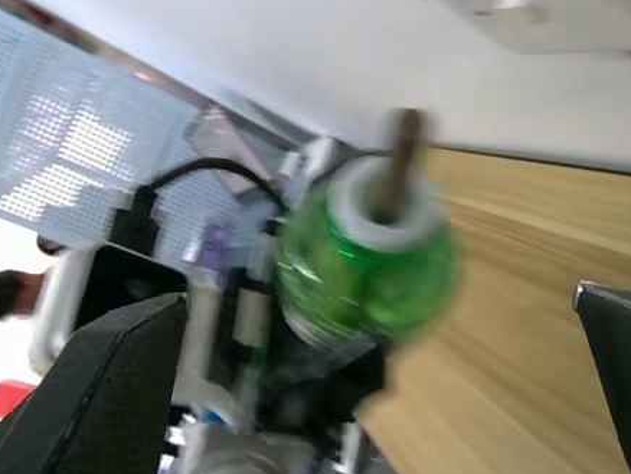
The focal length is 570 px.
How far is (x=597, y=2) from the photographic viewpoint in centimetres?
18.0

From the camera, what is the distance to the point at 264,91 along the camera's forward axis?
920 mm

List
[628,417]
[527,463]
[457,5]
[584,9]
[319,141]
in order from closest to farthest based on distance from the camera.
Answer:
[628,417] → [584,9] → [457,5] → [527,463] → [319,141]

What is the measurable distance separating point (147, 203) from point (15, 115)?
54.35 inches

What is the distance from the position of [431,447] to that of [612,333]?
1.270 feet

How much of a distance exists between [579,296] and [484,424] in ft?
1.107

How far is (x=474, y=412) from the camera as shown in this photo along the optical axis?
419 millimetres

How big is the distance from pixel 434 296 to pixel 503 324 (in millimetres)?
327

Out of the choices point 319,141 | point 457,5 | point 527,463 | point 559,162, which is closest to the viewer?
point 457,5

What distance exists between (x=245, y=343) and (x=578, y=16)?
0.531ft

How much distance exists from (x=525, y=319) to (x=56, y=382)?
1.301 ft

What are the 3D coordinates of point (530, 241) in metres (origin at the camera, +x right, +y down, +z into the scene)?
(0.173, 0.004, 0.444)

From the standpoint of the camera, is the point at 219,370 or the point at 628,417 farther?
the point at 219,370

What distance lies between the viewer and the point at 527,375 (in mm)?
392

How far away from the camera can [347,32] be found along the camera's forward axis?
1.392 ft

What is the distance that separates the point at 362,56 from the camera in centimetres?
47.1

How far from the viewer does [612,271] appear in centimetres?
36.8

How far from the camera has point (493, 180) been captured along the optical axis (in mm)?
519

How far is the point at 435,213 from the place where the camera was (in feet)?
0.377

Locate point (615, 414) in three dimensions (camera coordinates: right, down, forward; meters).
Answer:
(0.050, 0.029, 0.090)

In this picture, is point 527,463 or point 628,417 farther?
point 527,463

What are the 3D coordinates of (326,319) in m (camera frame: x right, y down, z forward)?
(0.003, 0.020, 0.137)

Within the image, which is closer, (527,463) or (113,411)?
(113,411)
